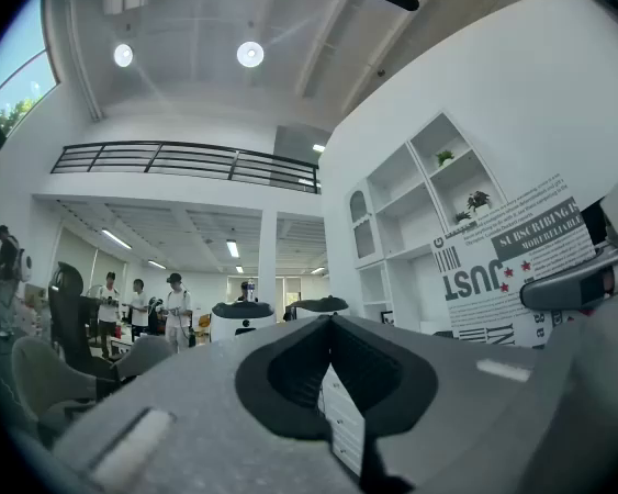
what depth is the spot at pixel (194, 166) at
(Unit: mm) 2330 mm, roughly.
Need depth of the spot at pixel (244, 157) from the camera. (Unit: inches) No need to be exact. It's roughly 106 in from the lens.
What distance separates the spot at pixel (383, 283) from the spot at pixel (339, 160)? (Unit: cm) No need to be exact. Best guess: 179 cm.
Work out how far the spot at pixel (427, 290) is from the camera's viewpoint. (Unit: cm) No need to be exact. About 89 cm from the camera.
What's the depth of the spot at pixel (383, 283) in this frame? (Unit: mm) Around 1199 mm.
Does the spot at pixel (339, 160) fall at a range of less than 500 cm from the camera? yes
